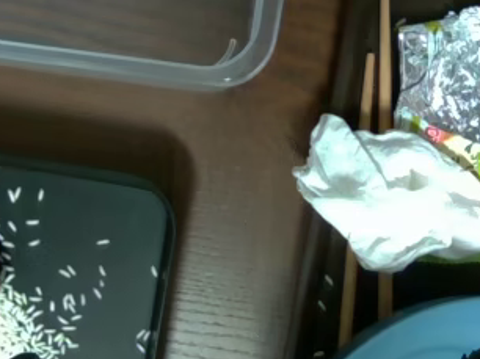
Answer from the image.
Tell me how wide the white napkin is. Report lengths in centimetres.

6.2 cm.

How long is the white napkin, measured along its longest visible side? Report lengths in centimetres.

9.7 cm.

